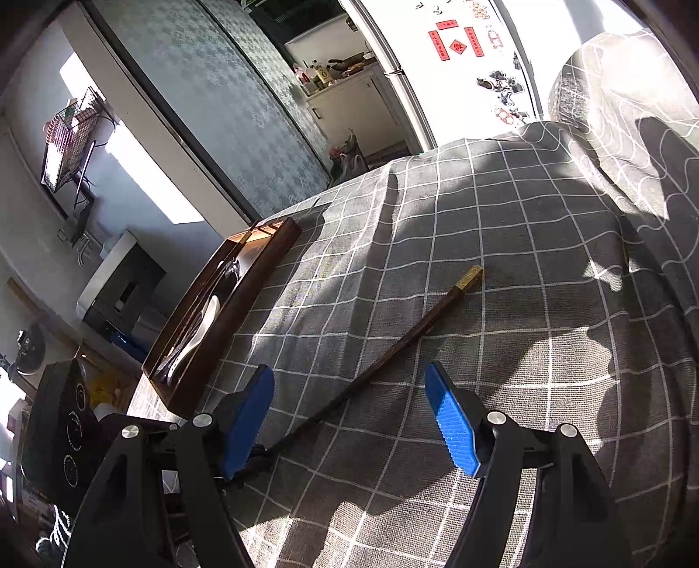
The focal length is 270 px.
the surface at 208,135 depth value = 31.4 inches.
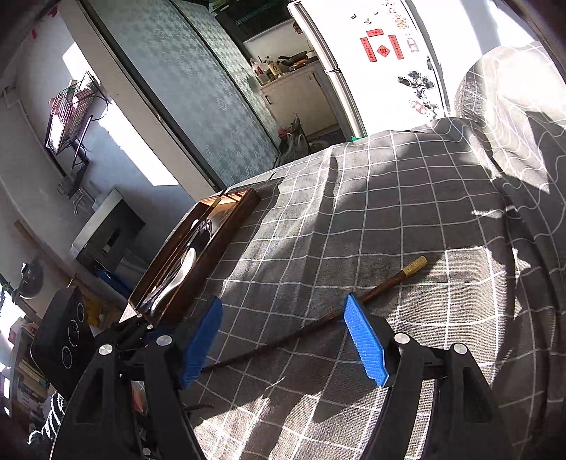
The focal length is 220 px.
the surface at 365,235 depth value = 8.0 inches.
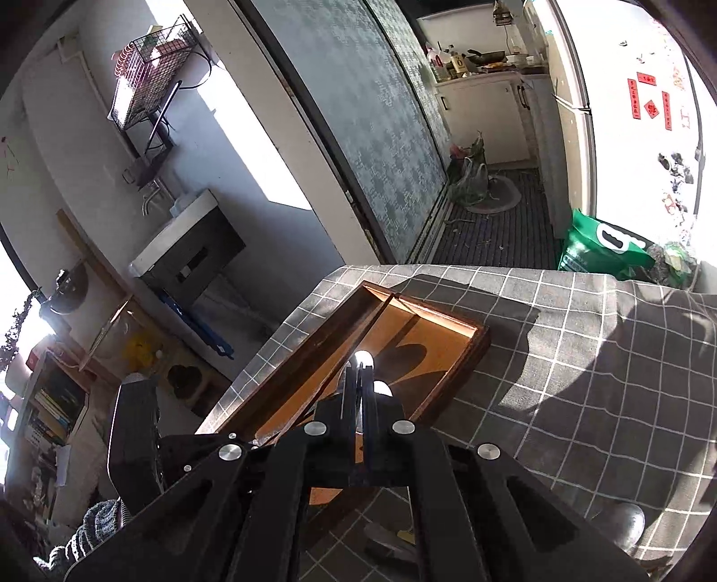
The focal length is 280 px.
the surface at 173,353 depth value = 39.2 inches.
